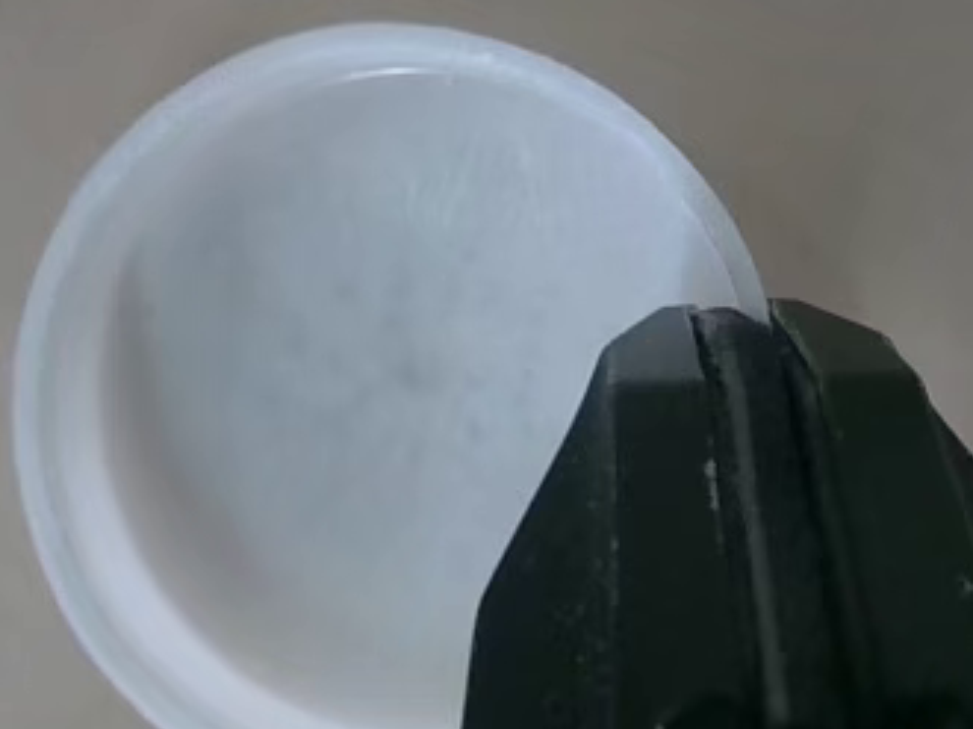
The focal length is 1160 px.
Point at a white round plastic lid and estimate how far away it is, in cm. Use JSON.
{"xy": [328, 299], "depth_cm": 10.3}
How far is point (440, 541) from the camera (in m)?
0.108
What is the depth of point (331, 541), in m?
0.107
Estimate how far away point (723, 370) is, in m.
0.075
